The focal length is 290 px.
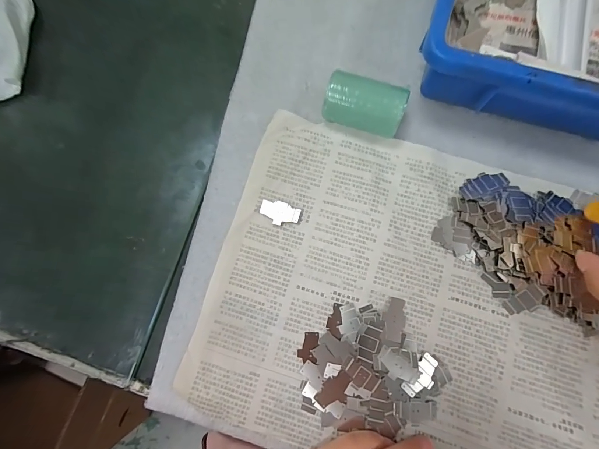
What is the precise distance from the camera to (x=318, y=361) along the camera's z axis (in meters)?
0.232

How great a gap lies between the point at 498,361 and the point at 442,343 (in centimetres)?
4.2

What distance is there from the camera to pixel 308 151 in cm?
26.1

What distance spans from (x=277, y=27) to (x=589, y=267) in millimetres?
330

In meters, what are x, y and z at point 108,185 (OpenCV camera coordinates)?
(-0.177, -0.036, 0.265)

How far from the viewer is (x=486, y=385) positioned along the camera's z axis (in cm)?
22.2

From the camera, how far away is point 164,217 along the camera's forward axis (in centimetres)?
26.1

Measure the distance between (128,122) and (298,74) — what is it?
16.7 cm

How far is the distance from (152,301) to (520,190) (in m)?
0.332

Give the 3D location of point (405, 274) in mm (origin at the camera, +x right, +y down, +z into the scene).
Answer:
(90, 42, 241)

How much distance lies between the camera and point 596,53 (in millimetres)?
255

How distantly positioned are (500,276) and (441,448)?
0.463ft

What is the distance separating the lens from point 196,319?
9.62 inches

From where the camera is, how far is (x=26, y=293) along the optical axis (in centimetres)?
24.7

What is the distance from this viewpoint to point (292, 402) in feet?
0.752

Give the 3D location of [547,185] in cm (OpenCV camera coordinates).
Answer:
(21.6, -3.4, 24.9)

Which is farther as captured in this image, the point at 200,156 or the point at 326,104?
the point at 200,156

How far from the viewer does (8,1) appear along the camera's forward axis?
272 mm

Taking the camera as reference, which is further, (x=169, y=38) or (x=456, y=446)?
(x=169, y=38)

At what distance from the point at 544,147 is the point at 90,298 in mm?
419

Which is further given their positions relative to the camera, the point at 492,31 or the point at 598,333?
the point at 492,31
